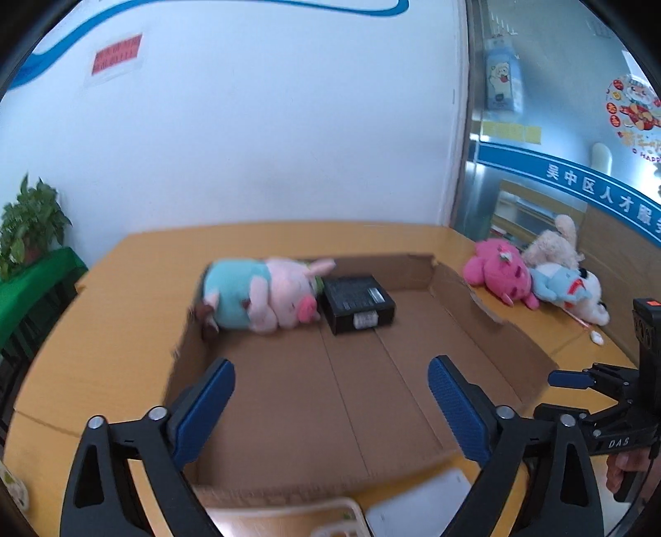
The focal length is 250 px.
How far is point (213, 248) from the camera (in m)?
0.643
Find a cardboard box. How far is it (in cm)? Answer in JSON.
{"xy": [324, 414], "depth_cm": 26.1}
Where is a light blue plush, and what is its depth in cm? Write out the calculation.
Location: (228, 278)
Endpoints: (237, 259), (237, 329)
Size in pixels = 329 - 259 = 70 px
True size ~ 9.8 cm
Depth = focal length * true size / size in pixels = 250 * 9.8 / 70 = 35.0 cm
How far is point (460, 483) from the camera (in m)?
0.169
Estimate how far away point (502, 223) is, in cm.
86.9
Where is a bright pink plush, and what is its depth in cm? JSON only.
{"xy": [499, 267], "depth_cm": 50.6}
